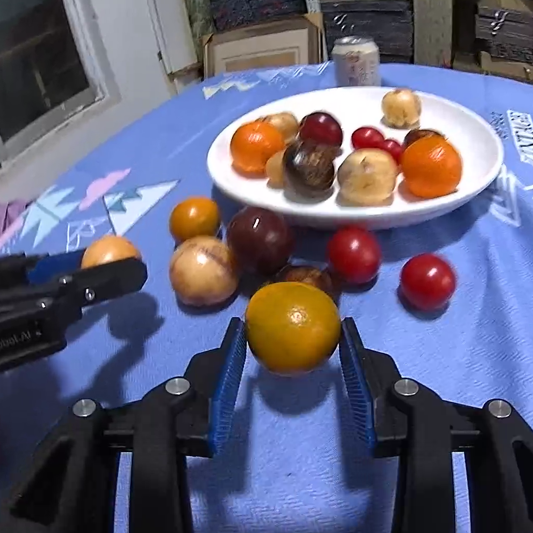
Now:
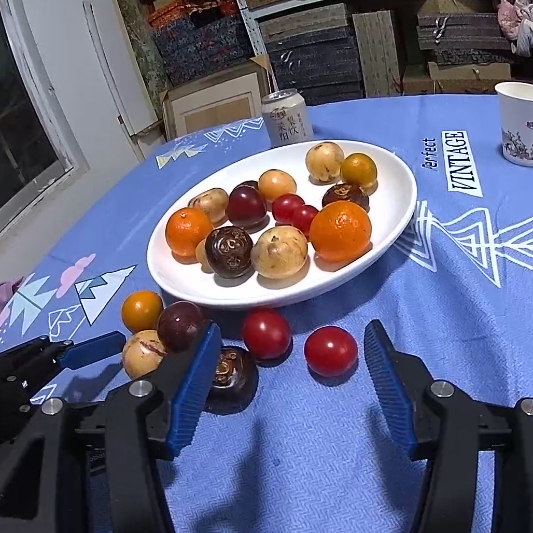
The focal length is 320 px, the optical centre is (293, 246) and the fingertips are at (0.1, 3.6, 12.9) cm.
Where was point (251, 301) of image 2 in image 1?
[342, 216]
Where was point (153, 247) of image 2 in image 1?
[214, 156]
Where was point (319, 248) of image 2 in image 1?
[410, 179]
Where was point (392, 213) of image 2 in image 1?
[479, 163]
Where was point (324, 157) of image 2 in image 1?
[404, 102]
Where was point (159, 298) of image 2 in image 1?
[217, 209]
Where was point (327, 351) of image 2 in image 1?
[427, 280]
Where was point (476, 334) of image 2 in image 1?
out of view
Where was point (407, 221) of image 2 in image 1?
[497, 172]
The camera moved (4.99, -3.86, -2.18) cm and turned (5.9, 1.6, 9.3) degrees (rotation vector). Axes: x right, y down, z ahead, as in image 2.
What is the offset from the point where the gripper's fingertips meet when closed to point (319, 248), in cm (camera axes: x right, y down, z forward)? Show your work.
In image 1: (410, 179)
Lens distortion: too large to triangulate
Depth ≈ 23.3 cm
Right of the camera = (x − centre x) × depth / focal length = (319 − 293) × 23.3 / 320 = 1.9 cm
Down from the camera = (y − centre y) × depth / focal length = (248 − 246) × 23.3 / 320 = 0.1 cm
Offset = (right, down, depth) − fingertips = (1.9, 0.1, 23.3) − (0.1, 3.6, 12.9) = (1.8, -3.5, 10.4) cm
Would closing now pinch that exact spot? no
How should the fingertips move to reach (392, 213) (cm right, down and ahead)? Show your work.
In image 1: (479, 163)
Lens distortion: too large to triangulate
Depth ≈ 26.3 cm
Right of the camera ≈ 8.4 cm
Down from the camera ≈ -2.8 cm
Offset = (right, down, depth) − fingertips = (8.4, -2.8, 26.3) − (0.1, 3.6, 12.9) = (8.3, -6.4, 13.4) cm
Would closing now pinch that exact spot? no
